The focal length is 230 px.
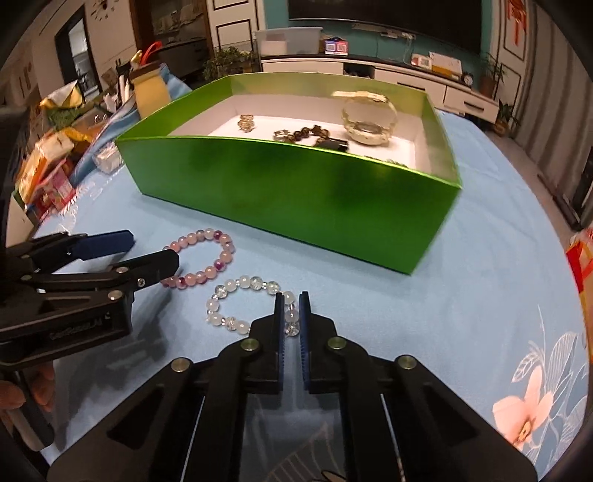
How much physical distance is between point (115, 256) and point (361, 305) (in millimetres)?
204

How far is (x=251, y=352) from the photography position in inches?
2.83

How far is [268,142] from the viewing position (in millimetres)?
103

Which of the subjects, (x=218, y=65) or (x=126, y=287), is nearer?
(x=126, y=287)

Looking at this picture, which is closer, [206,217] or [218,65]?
[206,217]

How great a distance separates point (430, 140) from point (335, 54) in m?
1.69

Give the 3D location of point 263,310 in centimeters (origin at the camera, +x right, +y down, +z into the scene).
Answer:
(-1.7, 4.0, 12.7)

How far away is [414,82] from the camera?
1222 millimetres

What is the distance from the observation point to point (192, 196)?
0.552ft

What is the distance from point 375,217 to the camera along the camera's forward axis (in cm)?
11.1

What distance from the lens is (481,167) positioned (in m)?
0.22

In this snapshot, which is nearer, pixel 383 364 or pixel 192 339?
pixel 383 364

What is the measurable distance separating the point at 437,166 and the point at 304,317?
12.1 cm

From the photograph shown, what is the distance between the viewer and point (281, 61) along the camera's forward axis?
50.47 inches

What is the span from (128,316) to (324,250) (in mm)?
122

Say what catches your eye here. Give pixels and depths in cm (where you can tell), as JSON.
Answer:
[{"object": "pale bangle", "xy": [368, 118]}, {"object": "green box", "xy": [296, 193], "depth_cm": 12.2}, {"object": "clear crystal bracelet", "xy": [244, 302]}, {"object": "pink bead bracelet", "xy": [202, 257]}]

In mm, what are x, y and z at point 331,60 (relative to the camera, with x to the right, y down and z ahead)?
(276, -1284, 1235)

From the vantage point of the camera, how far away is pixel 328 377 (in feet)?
0.21
